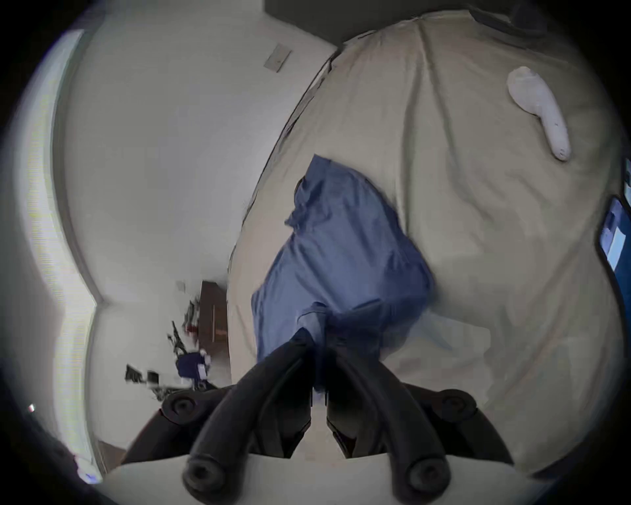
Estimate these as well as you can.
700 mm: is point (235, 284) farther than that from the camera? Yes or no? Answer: Yes.
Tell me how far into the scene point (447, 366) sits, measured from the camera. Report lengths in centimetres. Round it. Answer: About 15 cm.
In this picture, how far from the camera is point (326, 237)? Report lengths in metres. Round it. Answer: About 0.37 m.
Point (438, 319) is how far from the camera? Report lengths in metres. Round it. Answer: About 0.17 m.
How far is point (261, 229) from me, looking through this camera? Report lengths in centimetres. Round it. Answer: About 85 cm.
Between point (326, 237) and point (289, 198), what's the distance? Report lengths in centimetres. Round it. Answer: About 31 cm.
